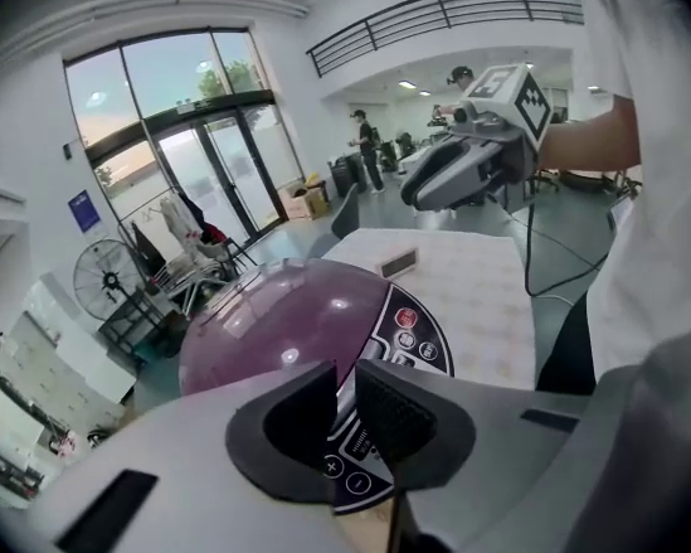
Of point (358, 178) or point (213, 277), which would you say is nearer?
point (213, 277)

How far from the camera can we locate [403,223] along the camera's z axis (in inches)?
94.81

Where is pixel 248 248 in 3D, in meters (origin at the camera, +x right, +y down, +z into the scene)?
(-1.843, -0.518, 3.361)

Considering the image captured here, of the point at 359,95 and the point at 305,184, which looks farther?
the point at 359,95

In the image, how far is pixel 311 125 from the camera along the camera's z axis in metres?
3.619

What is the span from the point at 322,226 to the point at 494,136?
314.4 centimetres

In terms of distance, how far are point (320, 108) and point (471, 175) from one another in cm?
537.8

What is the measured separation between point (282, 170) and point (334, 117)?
7.286 ft

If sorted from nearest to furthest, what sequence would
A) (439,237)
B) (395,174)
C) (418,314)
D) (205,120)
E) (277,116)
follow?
1. (418,314)
2. (439,237)
3. (205,120)
4. (277,116)
5. (395,174)

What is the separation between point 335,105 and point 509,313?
19.617 feet

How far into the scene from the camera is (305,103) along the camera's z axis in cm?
334.0

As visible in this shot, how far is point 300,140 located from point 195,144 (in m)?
2.114

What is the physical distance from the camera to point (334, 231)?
117.9 centimetres

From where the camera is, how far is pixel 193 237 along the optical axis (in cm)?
189.7

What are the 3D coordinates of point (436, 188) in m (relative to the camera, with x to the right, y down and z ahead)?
(0.093, -0.089, 0.172)

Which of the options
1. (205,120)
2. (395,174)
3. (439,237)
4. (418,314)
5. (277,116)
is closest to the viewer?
(418,314)

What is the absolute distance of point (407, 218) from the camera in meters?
2.491

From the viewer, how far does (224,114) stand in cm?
236.6

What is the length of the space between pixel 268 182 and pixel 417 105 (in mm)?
4729

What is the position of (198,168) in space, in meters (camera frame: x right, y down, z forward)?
(-2.394, -1.736, 2.348)

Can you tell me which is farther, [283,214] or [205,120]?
[283,214]

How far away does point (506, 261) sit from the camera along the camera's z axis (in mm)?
439

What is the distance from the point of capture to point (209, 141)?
2.356 metres
